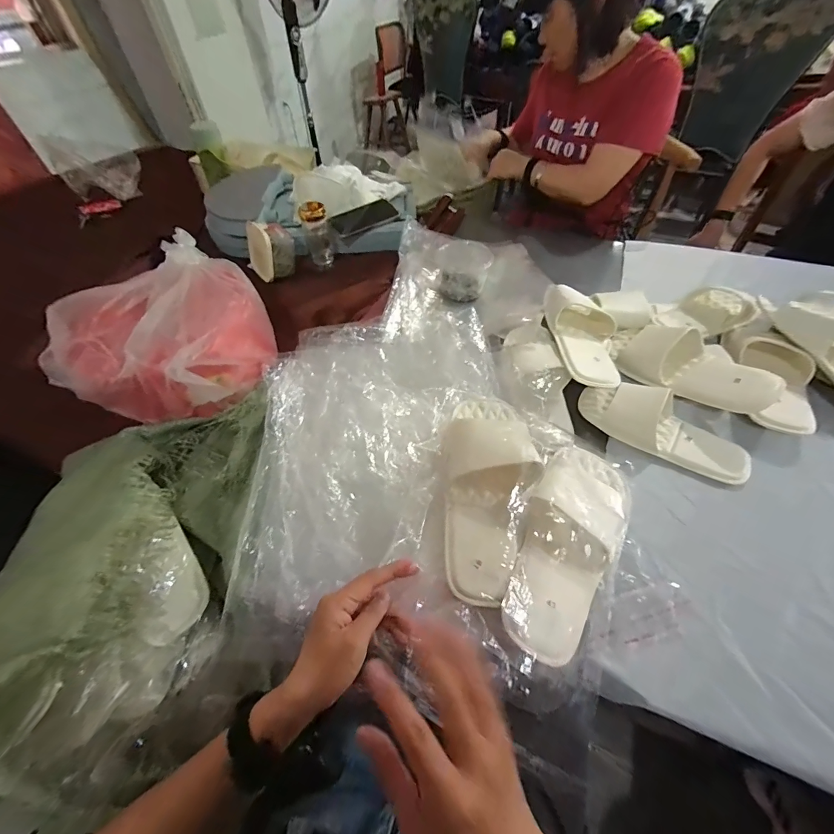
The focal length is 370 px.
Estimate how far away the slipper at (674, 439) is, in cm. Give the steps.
Edges: (582, 389), (751, 460)
True size parallel to the image plane ~ 26.7 cm
Apparent size = sqrt((751 - 582)**2 + (460 - 389)**2) = 183 px
Depth = focal length * true size / apparent size = 370 * 26.7 / 183 = 54.0 cm
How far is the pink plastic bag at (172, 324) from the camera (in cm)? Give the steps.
Edges: (49, 383), (240, 268)
True size parallel to the image plane ~ 34.6 cm
Apparent size = sqrt((240 - 49)**2 + (383 - 268)**2) = 223 px
Depth = focal length * true size / apparent size = 370 * 34.6 / 223 = 57.4 cm
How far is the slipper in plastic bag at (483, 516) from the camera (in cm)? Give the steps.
Edges: (491, 399), (491, 608)
True size parallel to the image plane ~ 26.1 cm
Apparent size = 608 - 399 = 209 px
Depth = focal length * true size / apparent size = 370 * 26.1 / 209 = 46.2 cm
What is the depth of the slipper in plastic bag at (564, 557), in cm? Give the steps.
Edges: (604, 460), (522, 650)
True size parallel to the image plane ~ 23.7 cm
Apparent size = sqrt((604 - 522)**2 + (650 - 460)**2) = 207 px
Depth = focal length * true size / apparent size = 370 * 23.7 / 207 = 42.4 cm
